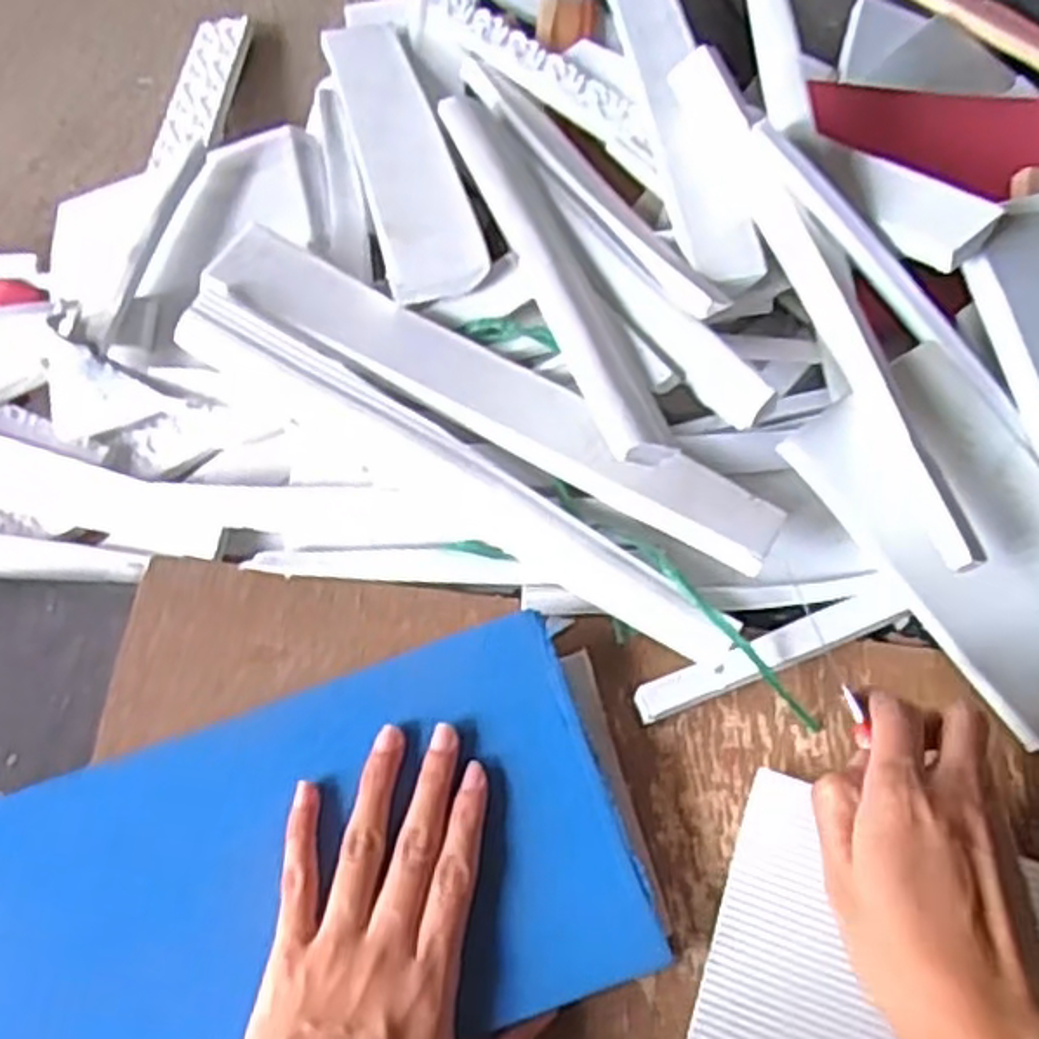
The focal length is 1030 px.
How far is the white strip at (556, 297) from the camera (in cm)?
50.3
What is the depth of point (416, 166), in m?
0.562
